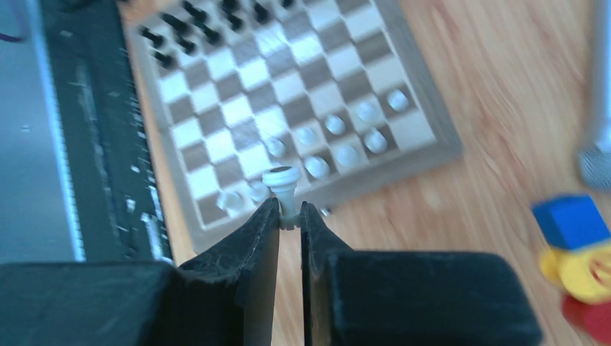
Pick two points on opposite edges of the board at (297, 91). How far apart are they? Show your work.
True size ≈ 28.7 cm
Edges: (162, 138), (418, 50)
Size in pixels = √((418 - 162)² + (138 - 50)²) = 271 px
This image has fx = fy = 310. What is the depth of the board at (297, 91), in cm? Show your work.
Distance from the camera = focal length · true size / size in pixels = 310 · 28.7 / 271 = 32.8 cm
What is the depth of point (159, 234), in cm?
36.9
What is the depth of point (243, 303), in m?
0.064
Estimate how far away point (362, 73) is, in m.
0.306
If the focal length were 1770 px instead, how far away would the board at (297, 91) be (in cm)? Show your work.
Distance from the camera = focal length · true size / size in pixels = 1770 · 28.7 / 271 = 187.5 cm
